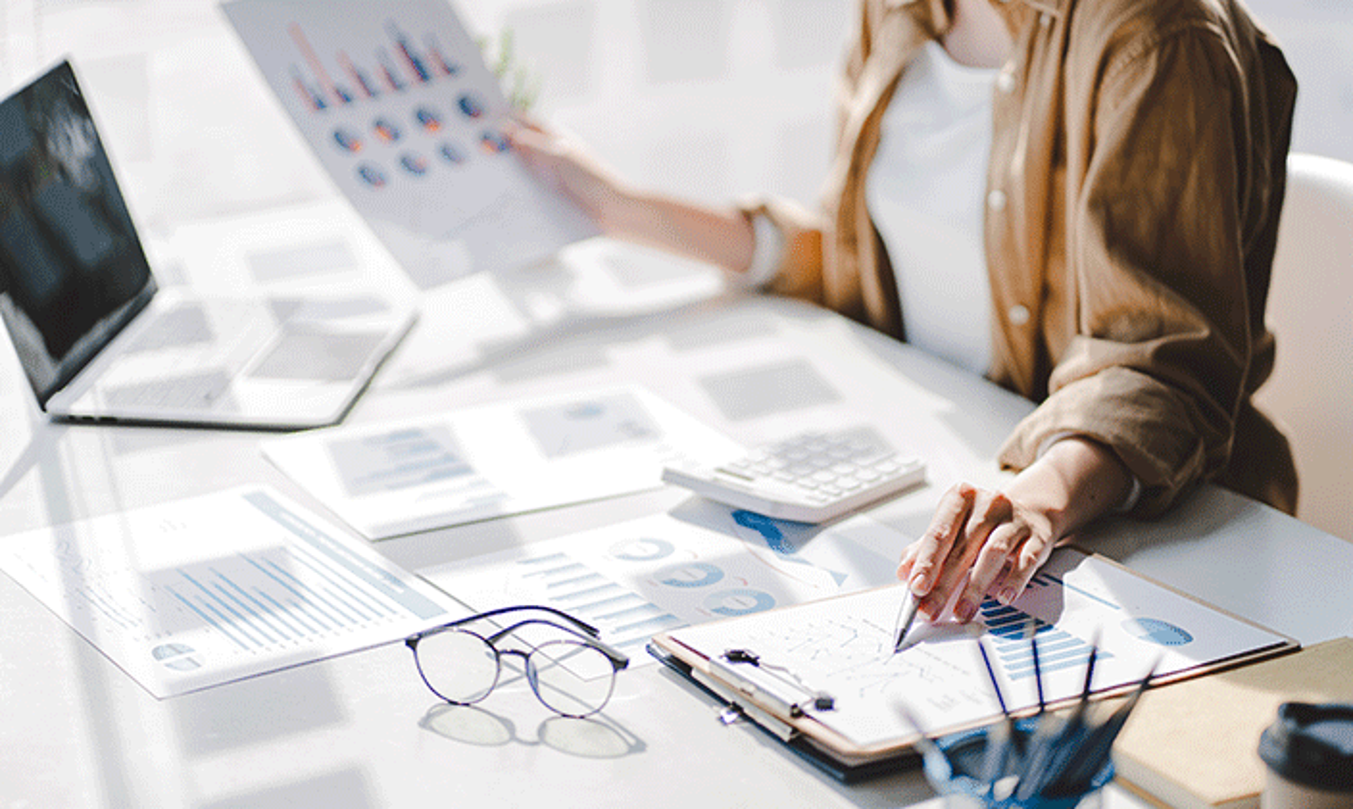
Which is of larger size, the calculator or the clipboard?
the clipboard

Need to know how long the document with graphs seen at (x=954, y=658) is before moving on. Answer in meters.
0.302 meters

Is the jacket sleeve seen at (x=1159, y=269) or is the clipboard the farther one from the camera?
the jacket sleeve

